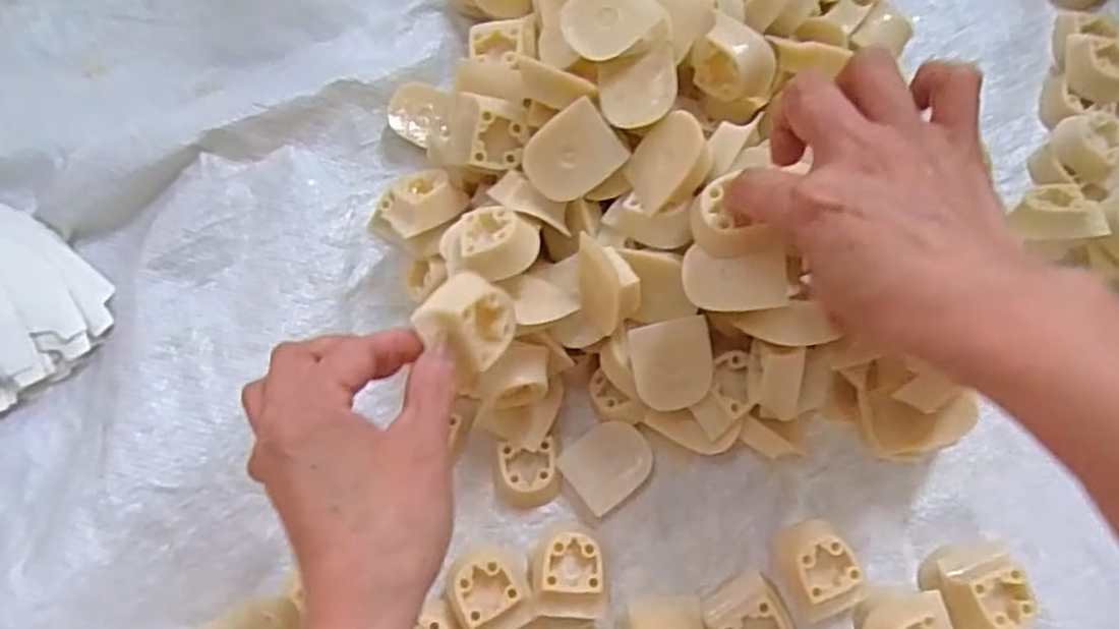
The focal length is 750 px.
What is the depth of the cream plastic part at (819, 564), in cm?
38.9
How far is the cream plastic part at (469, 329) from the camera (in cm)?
31.2
